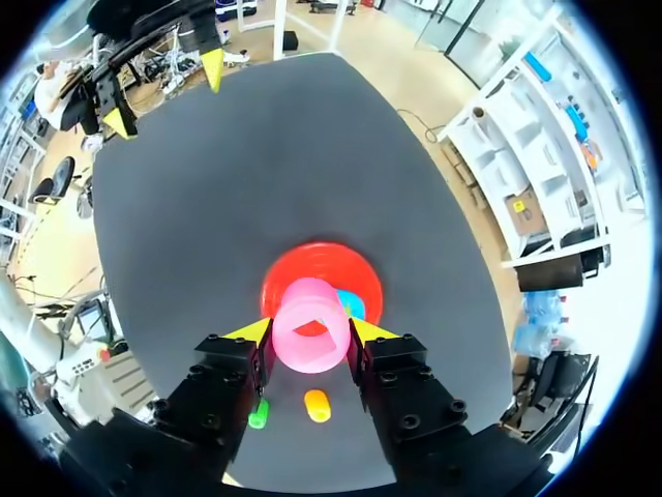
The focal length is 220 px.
depth at the point at (x=389, y=364): 7.0cm
true distance the point at (x=326, y=148) to the point at (x=389, y=364): 35.0cm
depth at the point at (x=275, y=98): 36.3cm
the point at (x=410, y=305) distance from lens: 32.0cm
depth to the point at (x=326, y=148): 35.3cm
distance camera to the point at (x=353, y=165): 35.3cm
the point at (x=238, y=169) depth value: 32.4cm
